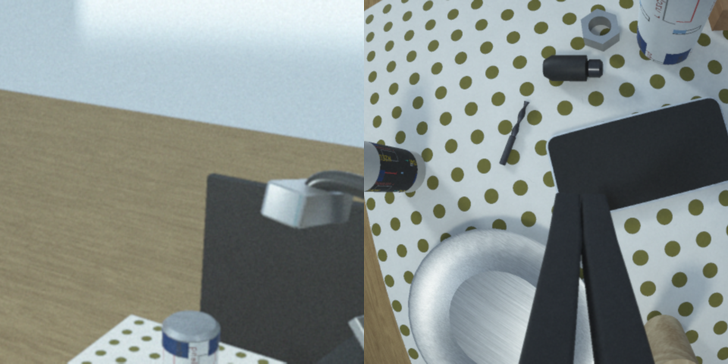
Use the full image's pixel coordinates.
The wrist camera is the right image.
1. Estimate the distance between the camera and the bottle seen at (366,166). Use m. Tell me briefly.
Somewhere near 0.234 m.
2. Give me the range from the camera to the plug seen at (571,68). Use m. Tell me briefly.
Its depth is about 0.267 m.
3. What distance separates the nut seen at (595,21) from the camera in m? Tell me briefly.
It's 0.278 m away.
